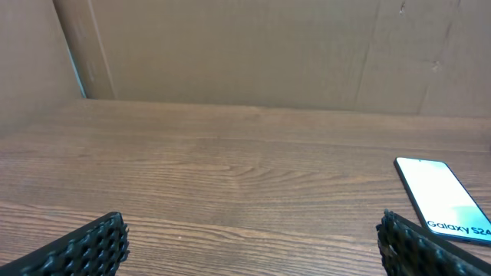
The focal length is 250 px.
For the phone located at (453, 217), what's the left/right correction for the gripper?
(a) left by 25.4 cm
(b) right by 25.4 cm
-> b
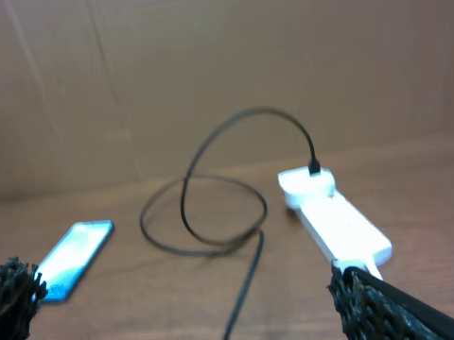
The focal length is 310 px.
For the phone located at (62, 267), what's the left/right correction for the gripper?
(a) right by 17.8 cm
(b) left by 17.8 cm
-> b
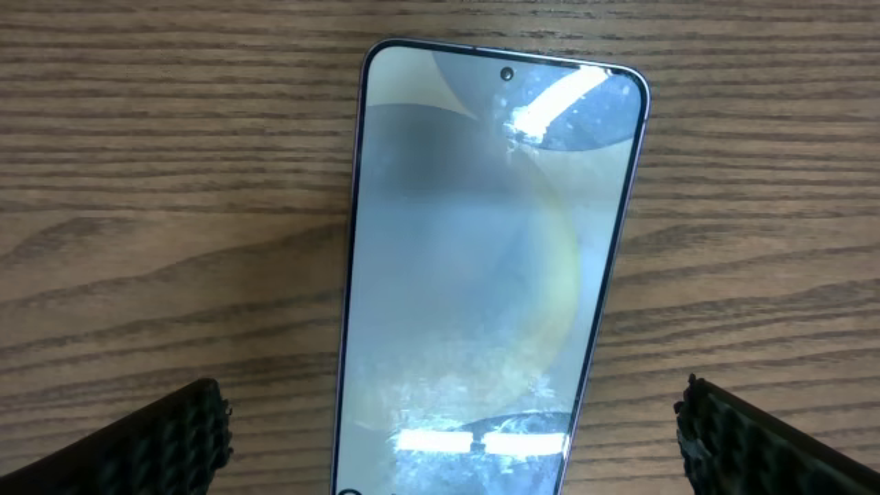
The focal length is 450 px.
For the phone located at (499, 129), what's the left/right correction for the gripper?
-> right by 1.6 cm
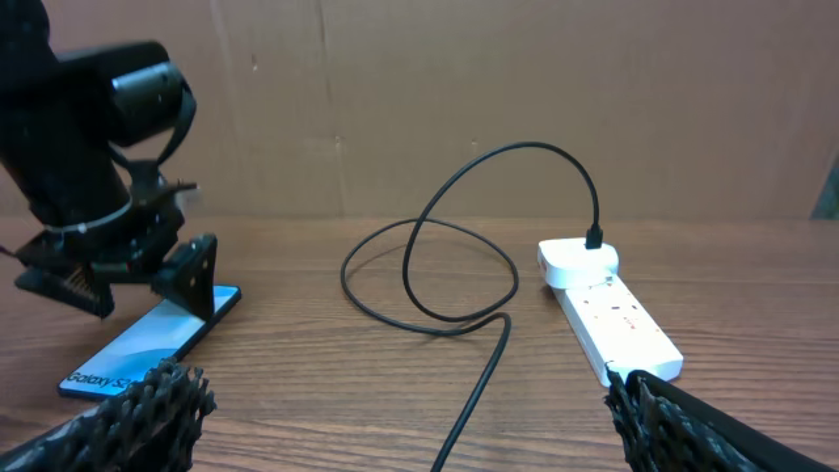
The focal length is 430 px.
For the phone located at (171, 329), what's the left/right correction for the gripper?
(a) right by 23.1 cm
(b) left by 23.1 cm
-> b
